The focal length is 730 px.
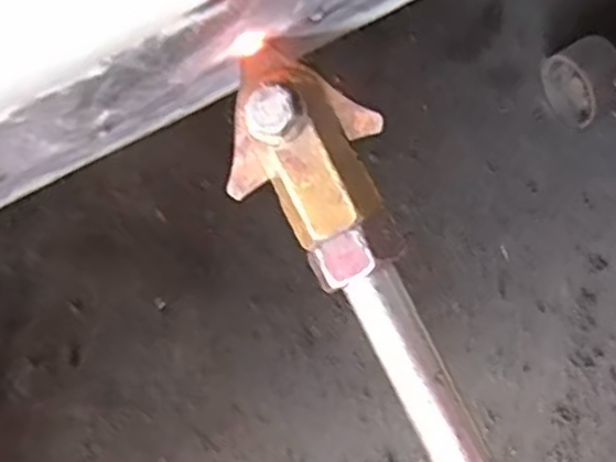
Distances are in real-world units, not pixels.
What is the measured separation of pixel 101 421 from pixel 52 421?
0.04 meters

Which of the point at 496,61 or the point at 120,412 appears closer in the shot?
the point at 120,412

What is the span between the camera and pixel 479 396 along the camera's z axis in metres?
0.58

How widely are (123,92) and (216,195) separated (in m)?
0.54

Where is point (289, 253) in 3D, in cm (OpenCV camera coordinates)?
(-1.5, 2.1, 68.6)

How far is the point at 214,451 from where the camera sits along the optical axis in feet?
1.93

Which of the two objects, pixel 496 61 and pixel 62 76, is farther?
pixel 496 61

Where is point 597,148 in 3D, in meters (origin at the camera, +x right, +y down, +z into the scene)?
(0.291, -0.084, 0.706)

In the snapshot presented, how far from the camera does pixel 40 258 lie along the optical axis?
719 millimetres

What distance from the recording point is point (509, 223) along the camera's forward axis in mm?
673

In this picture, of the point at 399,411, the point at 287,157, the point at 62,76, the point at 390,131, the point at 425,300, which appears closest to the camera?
the point at 62,76

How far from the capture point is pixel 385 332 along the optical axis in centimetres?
18.9

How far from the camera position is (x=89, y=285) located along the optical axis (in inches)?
27.30

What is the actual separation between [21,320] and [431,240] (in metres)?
0.38

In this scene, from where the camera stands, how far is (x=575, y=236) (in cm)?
64.6

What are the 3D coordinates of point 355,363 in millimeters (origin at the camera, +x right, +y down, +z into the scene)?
(41, 113, 619)

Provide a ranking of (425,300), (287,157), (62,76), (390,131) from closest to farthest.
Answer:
(62,76), (287,157), (425,300), (390,131)

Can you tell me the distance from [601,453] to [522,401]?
7.3 cm

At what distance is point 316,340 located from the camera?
64.0 centimetres

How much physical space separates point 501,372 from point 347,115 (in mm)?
449

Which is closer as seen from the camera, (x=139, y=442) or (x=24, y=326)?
(x=139, y=442)

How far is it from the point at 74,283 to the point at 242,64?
54.2 cm

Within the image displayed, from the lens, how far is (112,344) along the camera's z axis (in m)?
0.66
